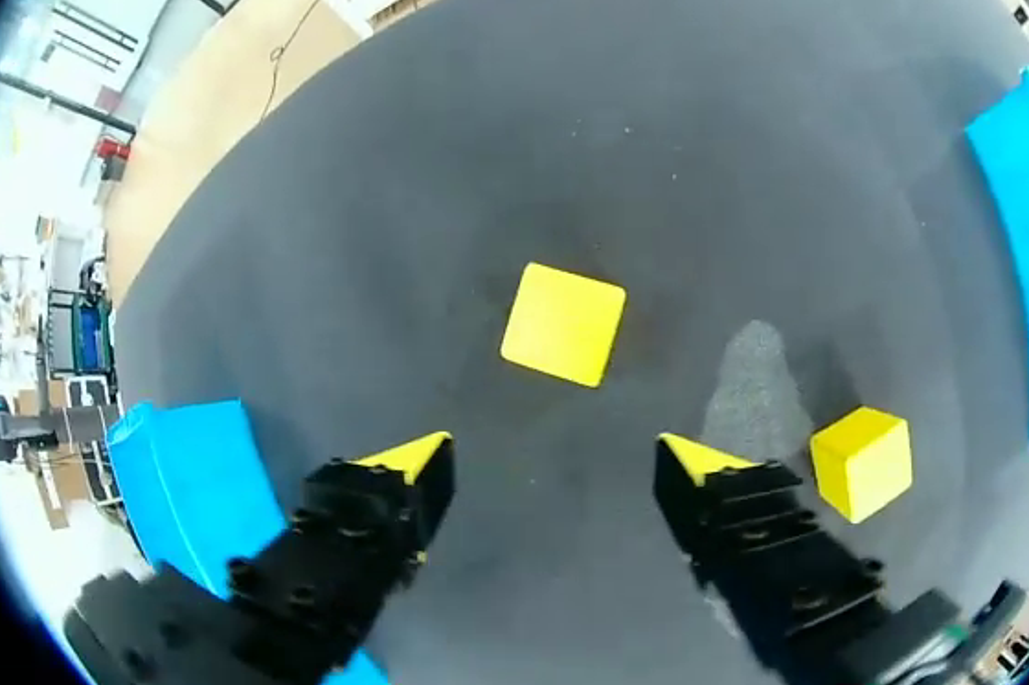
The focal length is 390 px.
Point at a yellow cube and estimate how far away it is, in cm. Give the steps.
Position in the image: (565, 314)
Opposite edges: (511, 308), (613, 339)
Apparent span = √((613 - 511)² + (339 - 308)²) = 107 px
True span ≈ 3.1 cm
Distance from the camera = focal length · true span / apparent span = 390 · 3.1 / 107 = 11.3 cm
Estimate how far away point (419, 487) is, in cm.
8.1
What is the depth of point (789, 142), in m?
0.131
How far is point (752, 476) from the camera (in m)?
0.076
